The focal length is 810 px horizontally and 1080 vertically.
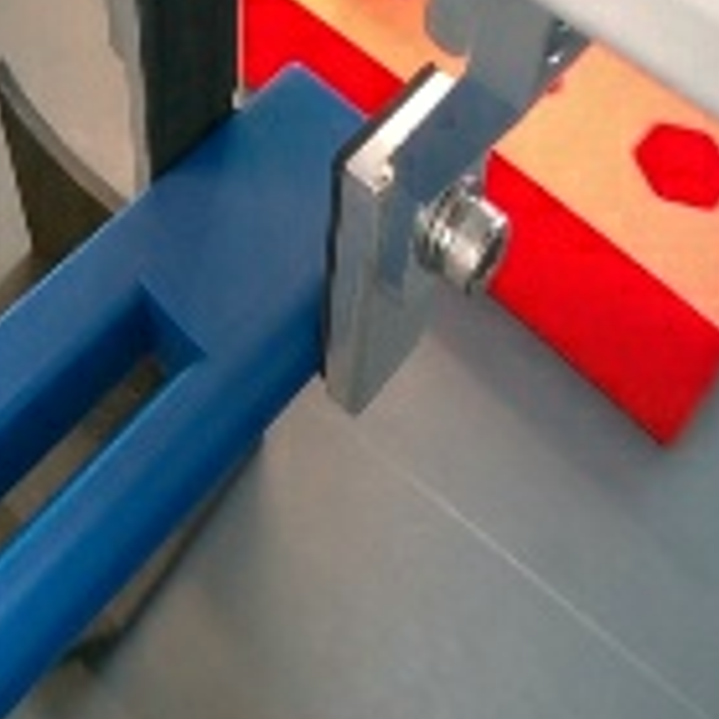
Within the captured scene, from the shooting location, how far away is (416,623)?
0.271 metres

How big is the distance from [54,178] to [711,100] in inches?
10.04

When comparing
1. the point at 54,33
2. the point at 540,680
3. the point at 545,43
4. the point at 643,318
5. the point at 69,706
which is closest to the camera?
the point at 545,43

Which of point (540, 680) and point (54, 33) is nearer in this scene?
point (540, 680)

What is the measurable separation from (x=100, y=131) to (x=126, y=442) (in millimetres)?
283

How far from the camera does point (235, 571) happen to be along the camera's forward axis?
272 millimetres

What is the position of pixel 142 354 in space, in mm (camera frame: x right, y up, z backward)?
(-38, 1, -138)

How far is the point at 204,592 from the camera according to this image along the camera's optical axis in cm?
26.8

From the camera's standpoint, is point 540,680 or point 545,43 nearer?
point 545,43

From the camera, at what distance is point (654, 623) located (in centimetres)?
28.1

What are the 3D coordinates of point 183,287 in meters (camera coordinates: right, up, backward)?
(-0.029, 0.009, -0.133)

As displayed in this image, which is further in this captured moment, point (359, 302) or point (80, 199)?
point (80, 199)

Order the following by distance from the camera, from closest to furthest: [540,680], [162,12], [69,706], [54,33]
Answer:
[162,12], [69,706], [540,680], [54,33]

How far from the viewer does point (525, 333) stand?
33.5cm

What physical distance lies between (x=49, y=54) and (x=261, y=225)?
0.307m

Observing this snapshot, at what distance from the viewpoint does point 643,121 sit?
32.3 centimetres

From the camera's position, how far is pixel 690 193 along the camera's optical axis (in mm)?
329

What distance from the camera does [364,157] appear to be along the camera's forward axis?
0.360 feet

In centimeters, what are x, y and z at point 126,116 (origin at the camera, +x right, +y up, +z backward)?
(-11.1, 8.7, -37.8)

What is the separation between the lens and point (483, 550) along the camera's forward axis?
0.941ft

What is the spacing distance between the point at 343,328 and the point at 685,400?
0.210m

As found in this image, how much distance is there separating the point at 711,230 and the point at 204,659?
20.4cm

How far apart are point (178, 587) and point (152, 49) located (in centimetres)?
17.0
